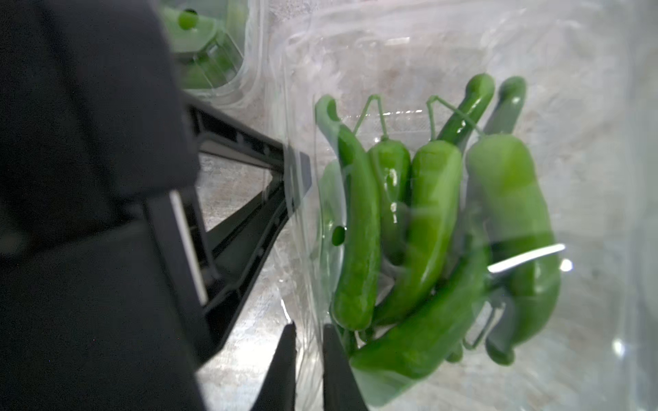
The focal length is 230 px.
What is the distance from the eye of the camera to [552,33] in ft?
0.495

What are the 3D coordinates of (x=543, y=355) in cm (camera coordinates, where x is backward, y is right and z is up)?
(-13.6, 13.6, -8.3)

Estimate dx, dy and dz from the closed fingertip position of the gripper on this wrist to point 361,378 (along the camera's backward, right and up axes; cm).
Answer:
(-0.3, 1.9, -1.8)

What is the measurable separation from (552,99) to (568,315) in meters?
0.125

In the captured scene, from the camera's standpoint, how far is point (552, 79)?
5.85 inches

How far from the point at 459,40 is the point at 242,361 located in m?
0.245

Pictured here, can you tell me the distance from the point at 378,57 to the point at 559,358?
0.675 ft

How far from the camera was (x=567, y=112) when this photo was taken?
0.146 metres

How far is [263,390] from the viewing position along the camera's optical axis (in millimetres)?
62

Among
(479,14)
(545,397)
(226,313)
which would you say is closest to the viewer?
(226,313)

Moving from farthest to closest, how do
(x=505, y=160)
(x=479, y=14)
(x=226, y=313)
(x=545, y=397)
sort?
(x=479, y=14) > (x=545, y=397) > (x=505, y=160) > (x=226, y=313)

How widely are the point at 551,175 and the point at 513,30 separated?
0.093 meters

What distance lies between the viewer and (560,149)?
0.475ft

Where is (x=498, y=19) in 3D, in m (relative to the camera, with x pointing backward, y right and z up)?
(-0.154, 0.123, 0.116)

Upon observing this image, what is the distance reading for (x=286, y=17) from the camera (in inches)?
6.48

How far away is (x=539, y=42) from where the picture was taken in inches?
5.95

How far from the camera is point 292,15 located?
164 mm

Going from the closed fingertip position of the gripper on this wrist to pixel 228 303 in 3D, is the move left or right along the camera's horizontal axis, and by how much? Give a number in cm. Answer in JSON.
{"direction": "left", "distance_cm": 2.7}

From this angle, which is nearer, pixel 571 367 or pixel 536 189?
pixel 536 189

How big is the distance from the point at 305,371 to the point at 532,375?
0.443ft

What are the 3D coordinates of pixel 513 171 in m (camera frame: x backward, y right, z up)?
(-0.089, 0.077, 0.012)

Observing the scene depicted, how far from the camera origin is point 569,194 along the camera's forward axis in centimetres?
14.2

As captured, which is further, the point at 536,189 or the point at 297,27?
the point at 297,27

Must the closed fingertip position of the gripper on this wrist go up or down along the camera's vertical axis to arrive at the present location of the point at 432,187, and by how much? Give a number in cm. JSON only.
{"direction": "up", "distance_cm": 5.7}

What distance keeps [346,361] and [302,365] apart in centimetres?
9.3

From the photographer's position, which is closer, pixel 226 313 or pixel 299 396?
pixel 226 313

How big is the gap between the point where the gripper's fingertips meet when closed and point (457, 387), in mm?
108
